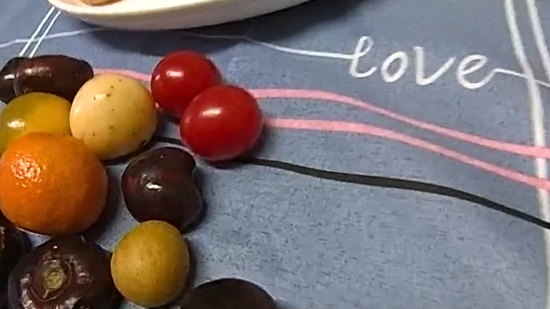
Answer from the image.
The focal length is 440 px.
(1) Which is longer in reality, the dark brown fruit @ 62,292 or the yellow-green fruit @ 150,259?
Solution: dark brown fruit
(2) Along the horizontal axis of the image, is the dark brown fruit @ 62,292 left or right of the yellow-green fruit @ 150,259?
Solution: left
